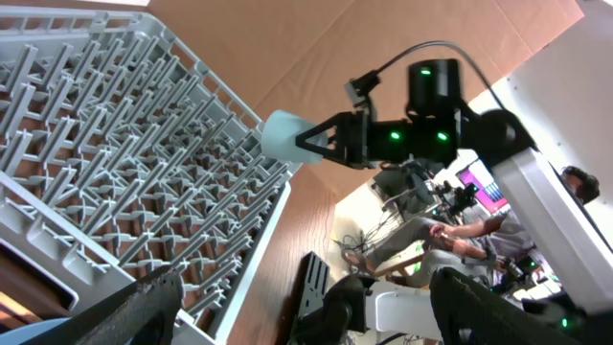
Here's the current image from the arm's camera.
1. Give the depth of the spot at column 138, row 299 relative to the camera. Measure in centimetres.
~7.2 cm
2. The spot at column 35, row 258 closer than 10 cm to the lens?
no
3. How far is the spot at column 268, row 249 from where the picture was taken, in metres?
~0.621 m
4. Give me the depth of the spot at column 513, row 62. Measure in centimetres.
~78.6 cm
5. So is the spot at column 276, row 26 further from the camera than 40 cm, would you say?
yes
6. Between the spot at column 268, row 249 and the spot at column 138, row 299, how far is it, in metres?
~0.564 m
